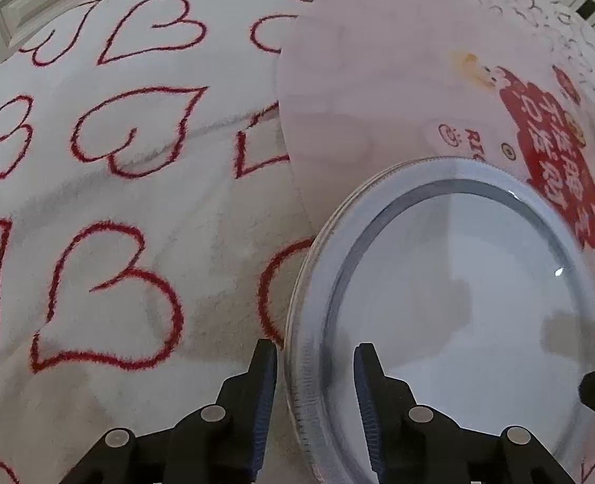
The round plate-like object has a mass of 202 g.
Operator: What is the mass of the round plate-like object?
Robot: 202 g
Operator: is the spot at pixel (461, 287) further away than 30 cm from cam
Return a boolean.
Robot: False
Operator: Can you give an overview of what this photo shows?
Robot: A pale, round plate-like object with a raised rim rests on white fabric printed with red heart outlines. Beside it is a flat pink item with rounded edges and red and white printing. Black gripper fingers reach in from the bottom of the view.
Operator: how far away is the spot at pixel (180, 337) from the camera in this shot
Round it. Reply in plain English.
Robot: Depth: 14 cm.
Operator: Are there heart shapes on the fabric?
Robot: Yes, the fabric is printed with heart outlines.
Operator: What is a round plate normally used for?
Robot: It is normally used for holding or serving food.
Operator: distance from camera to the white heart-print cloth at (112, 196)? Round it. Reply in plain English.
Robot: That's 15 cm.
Operator: How much more depth does the spot at pixel (356, 72) have than the spot at pixel (393, 233)? Round it. Reply in plain English.
Robot: 7 cm behind.
